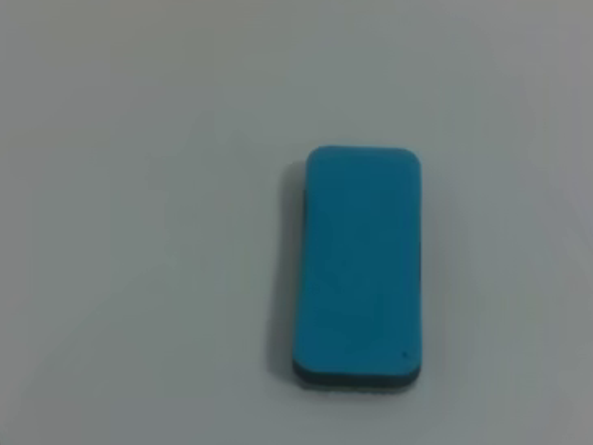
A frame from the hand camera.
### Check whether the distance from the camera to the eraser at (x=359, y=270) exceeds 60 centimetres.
No

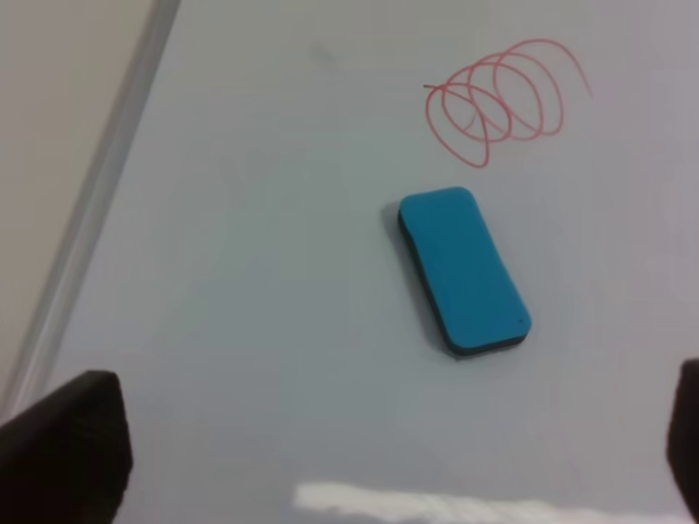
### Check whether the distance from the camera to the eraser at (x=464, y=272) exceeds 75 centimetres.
No

